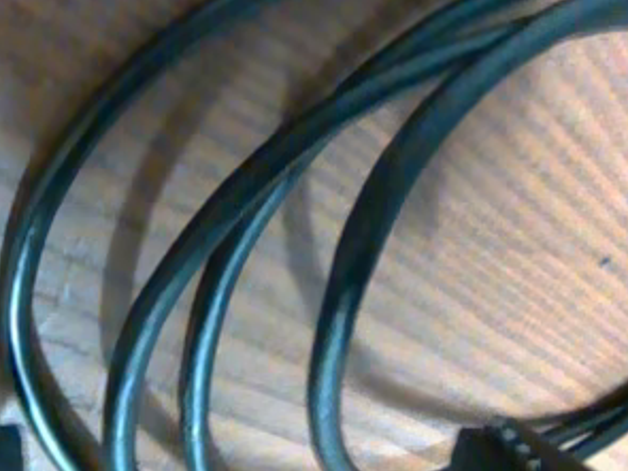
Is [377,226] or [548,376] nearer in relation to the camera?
[377,226]

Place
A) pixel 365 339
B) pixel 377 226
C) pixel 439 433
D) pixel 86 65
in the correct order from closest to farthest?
1. pixel 86 65
2. pixel 377 226
3. pixel 365 339
4. pixel 439 433

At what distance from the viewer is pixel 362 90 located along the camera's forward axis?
0.318 ft

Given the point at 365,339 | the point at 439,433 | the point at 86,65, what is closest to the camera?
the point at 86,65

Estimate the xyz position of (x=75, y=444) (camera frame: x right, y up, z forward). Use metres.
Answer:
(-0.038, -0.033, 0.107)

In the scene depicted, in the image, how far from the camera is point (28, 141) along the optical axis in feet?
0.27

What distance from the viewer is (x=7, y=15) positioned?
0.07 meters

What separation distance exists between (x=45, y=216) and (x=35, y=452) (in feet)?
0.14

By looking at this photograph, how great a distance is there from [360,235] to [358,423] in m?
0.06

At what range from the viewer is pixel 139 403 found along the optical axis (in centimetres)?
11.1

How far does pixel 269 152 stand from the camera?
0.311 ft

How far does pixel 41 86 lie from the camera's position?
0.08 metres

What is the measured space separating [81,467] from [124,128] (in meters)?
0.06

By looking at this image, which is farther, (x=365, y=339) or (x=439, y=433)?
(x=439, y=433)

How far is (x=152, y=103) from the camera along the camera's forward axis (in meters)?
0.09

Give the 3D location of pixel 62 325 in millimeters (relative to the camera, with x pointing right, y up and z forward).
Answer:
(-36, -13, 97)

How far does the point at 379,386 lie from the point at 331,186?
49 mm

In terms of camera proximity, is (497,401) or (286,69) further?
(497,401)

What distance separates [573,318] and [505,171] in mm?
52

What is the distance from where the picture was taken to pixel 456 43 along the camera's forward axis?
0.10 metres

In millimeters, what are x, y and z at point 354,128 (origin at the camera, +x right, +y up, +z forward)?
(6, 16, 106)

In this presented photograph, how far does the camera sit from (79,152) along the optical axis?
3.34 inches
